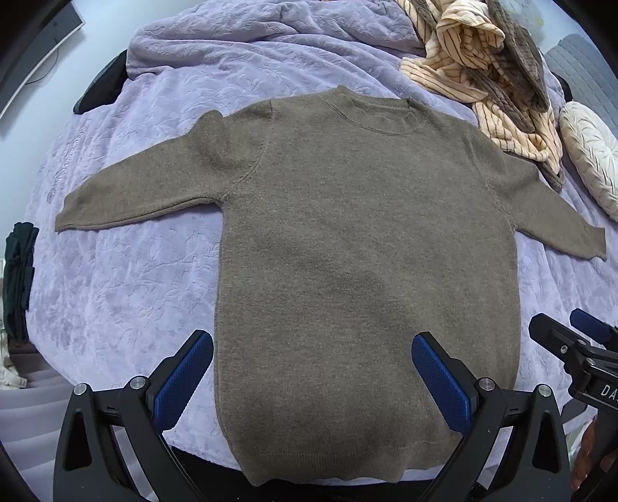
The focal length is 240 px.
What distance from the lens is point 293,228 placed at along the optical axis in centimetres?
21.5

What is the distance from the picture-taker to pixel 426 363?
3.55 inches

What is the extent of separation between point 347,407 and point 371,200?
7.52 inches

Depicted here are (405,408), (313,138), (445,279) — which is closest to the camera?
(405,408)

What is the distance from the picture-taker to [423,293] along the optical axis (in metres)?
0.20

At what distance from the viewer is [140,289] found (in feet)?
0.69

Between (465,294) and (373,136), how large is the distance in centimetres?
20.8

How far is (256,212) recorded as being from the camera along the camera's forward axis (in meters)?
0.22

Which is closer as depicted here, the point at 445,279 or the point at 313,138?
the point at 445,279

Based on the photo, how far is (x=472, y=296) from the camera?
19.9cm

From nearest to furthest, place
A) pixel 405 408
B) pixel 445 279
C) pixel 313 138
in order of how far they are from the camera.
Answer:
1. pixel 405 408
2. pixel 445 279
3. pixel 313 138

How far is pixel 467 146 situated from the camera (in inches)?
10.16

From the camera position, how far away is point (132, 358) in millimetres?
185

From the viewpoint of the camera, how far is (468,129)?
0.26 metres

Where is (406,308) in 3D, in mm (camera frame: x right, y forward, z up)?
(82, 191, -39)

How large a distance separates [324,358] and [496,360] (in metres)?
0.19

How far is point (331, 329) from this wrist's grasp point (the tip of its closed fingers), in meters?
0.06

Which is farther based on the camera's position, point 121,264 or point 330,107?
point 330,107

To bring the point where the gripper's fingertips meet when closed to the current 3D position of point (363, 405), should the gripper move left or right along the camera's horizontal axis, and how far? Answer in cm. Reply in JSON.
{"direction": "right", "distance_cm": 4.3}

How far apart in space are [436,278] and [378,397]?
0.390 ft

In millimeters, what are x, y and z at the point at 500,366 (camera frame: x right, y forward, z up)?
(201, 177, -109)

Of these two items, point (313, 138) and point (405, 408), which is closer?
point (405, 408)

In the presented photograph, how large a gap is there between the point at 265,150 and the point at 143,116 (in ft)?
0.86

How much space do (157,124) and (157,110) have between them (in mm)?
41

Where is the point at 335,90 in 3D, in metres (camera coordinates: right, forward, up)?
(0.035, 0.271, 0.241)

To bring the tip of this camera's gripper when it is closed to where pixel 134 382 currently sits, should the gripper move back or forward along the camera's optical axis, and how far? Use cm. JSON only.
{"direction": "back", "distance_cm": 6.9}

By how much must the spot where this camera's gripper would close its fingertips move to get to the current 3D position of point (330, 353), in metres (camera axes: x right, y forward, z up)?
(0.016, 0.047, -0.036)
